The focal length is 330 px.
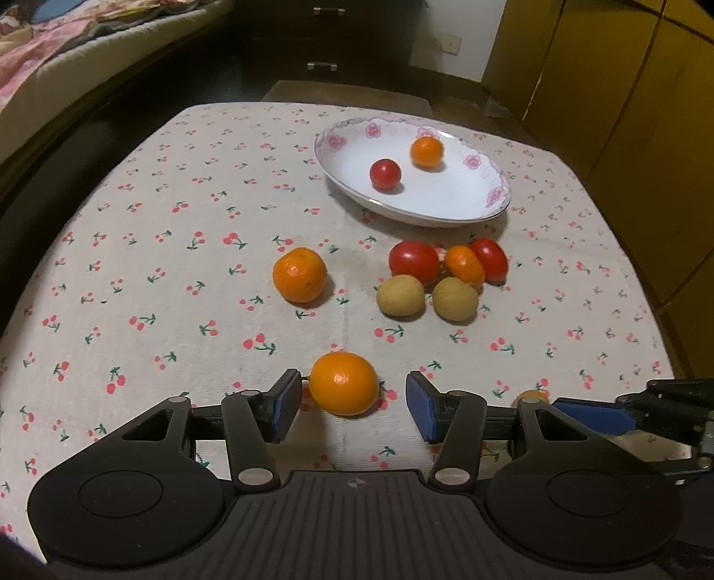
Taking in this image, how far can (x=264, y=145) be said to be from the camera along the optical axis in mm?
334

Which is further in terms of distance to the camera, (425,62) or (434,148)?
(425,62)

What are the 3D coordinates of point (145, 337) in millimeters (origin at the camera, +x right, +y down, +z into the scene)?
(-133, 23, 180)

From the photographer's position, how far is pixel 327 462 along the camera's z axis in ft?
0.521

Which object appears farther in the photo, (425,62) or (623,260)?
(425,62)

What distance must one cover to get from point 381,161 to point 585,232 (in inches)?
10.12

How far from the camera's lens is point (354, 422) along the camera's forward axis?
0.174m

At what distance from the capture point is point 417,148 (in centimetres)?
30.9

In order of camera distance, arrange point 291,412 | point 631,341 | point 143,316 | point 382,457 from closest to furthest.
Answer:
point 291,412, point 382,457, point 143,316, point 631,341

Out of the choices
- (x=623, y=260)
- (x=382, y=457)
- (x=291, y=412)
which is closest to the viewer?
(x=291, y=412)

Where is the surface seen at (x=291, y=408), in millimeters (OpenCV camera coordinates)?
(-25, 42, 125)

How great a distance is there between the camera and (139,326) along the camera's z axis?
183 mm

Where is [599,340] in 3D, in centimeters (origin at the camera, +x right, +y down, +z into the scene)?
(21.2, 3.5, 23.2)

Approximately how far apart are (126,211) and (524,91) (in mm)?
1318

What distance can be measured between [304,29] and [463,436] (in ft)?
3.734

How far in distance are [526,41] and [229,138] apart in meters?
1.248

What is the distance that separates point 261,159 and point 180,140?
121 mm

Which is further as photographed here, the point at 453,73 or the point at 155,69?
the point at 453,73

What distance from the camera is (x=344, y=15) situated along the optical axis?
0.746 metres

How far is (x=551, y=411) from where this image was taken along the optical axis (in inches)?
3.25

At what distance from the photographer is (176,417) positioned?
3.13 inches

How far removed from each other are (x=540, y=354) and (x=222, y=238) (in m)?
0.254

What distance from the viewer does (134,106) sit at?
1.171 feet
